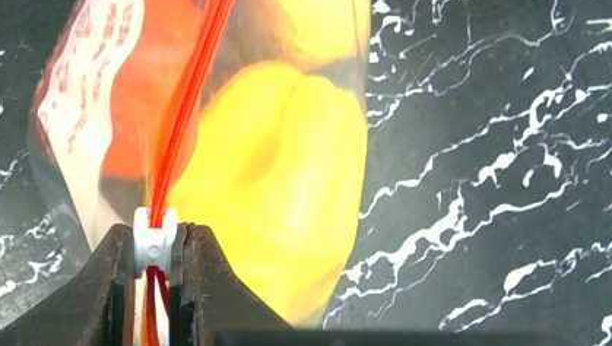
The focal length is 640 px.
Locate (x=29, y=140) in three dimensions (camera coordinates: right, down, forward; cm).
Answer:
(-16.2, -1.9, 35.1)

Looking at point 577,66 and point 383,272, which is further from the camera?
point 577,66

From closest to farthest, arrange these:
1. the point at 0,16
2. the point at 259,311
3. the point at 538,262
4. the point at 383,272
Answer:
the point at 259,311 < the point at 0,16 < the point at 383,272 < the point at 538,262

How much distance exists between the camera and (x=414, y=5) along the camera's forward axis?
423 millimetres

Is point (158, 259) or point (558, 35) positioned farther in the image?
point (558, 35)

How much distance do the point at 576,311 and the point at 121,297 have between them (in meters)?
0.409

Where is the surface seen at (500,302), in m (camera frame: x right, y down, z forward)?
(0.120, 0.082, 0.431)

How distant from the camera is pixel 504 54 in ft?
1.440

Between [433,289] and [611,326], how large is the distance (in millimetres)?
125

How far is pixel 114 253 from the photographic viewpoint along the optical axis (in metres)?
0.118

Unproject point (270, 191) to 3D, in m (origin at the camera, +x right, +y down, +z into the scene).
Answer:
(-0.012, 0.006, 0.203)

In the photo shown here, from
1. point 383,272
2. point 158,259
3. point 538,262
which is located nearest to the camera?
point 158,259

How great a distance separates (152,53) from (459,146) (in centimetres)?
29.5

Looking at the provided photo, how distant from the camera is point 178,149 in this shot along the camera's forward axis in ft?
0.454

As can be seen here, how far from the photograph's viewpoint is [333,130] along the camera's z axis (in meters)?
0.221

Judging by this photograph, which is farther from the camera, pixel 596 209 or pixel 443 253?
pixel 596 209

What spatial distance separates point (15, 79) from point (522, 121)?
32.2cm

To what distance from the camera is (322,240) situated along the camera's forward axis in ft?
0.706

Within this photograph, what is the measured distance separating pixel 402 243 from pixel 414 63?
11.4 cm

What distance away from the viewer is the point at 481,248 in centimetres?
42.8

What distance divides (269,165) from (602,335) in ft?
1.094

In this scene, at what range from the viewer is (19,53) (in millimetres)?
352

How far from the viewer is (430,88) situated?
0.424 meters
